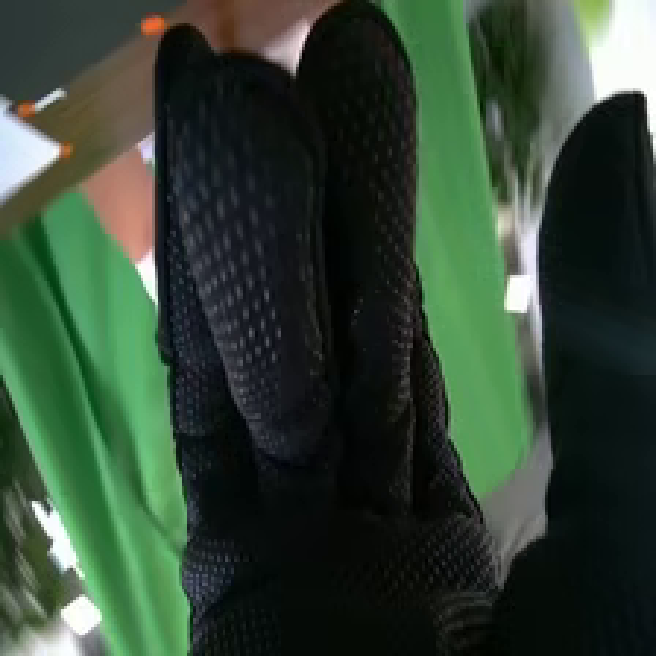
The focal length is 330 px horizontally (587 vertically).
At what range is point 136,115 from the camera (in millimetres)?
376

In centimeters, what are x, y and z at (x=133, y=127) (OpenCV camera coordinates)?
(-23.5, -13.2, 39.0)

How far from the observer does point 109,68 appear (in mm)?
305

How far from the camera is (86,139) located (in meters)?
0.360

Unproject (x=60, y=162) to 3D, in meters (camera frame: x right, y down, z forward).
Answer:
(-0.302, -0.102, 0.365)

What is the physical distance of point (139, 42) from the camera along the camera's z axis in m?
0.301

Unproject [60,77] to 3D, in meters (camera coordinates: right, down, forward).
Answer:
(-0.235, -0.121, 0.284)

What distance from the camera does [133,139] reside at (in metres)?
0.405

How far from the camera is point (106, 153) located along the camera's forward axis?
0.400 metres

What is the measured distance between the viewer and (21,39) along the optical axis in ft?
0.799

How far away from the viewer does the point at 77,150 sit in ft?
1.206

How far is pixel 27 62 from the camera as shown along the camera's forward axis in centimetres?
25.9
